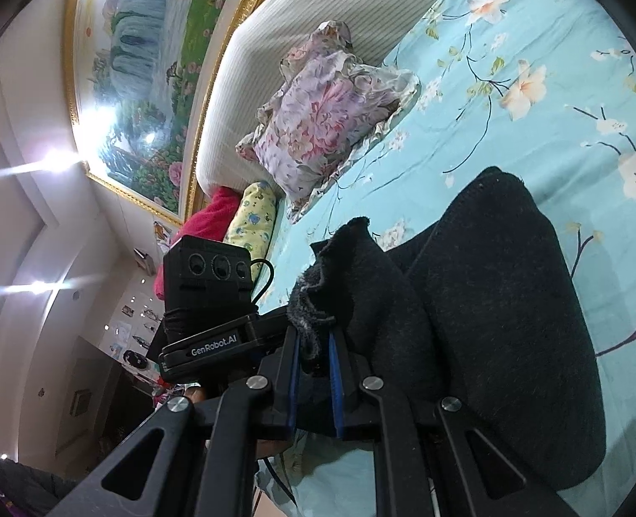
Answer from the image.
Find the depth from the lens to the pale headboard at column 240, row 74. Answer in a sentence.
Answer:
In this image, the depth of the pale headboard at column 240, row 74 is roughly 480 mm.
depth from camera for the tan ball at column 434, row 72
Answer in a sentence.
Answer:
This image doesn't seem to have a tan ball in it.
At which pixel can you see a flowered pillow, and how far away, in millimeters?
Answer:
column 319, row 116, 441 mm
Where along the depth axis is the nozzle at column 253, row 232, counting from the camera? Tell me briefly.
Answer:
This photo doesn't show any nozzle.
